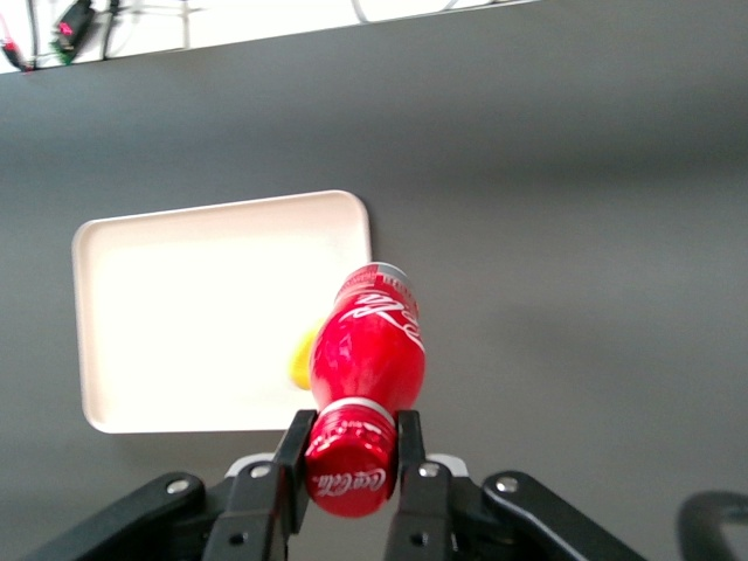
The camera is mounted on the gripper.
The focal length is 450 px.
the bottle seen at column 368, row 352 grasp width = 4.0 centimetres
farther object (the bottle seen at column 368, row 352 | the tray seen at column 188, row 304) = the tray
